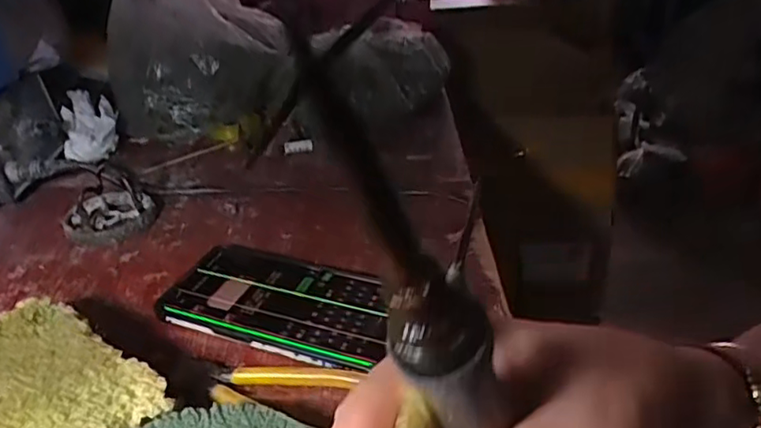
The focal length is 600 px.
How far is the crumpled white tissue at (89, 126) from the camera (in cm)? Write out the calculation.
Endpoints: (86, 90), (86, 163)
Real size ~ 7.4 cm
Size in pixels = 163 - 90 = 73 px
Distance from the camera = focal length * real size / size in pixels = 600 * 7.4 / 73 = 60.8 cm
